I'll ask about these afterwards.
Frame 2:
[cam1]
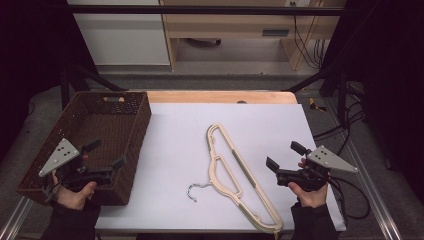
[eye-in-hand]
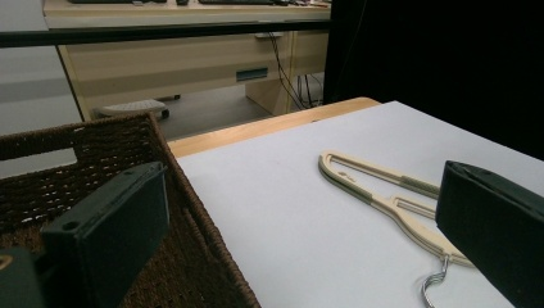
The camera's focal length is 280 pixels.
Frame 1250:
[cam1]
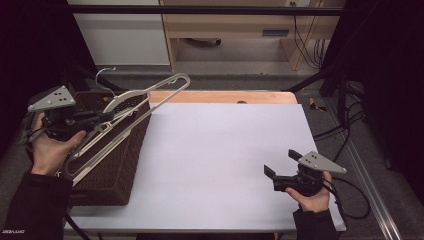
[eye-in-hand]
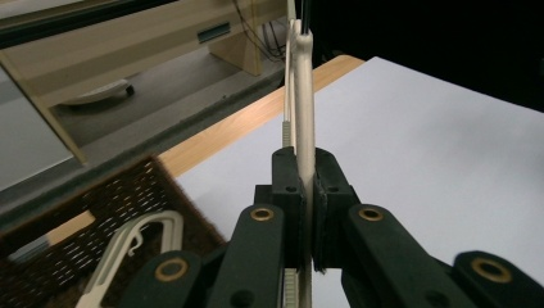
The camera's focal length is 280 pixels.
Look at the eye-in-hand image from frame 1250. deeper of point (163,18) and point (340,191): Point (163,18).
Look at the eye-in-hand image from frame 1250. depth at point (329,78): 70.6 cm.
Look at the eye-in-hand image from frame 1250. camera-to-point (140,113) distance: 163.9 cm.
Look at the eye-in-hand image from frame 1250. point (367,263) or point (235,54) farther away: Point (235,54).
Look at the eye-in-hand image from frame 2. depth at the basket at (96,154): 34.1 cm.
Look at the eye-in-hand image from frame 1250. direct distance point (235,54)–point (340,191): 201.1 cm.
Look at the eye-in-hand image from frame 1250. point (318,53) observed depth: 165.5 cm.
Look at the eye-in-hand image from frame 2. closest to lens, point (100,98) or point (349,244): Point (349,244).
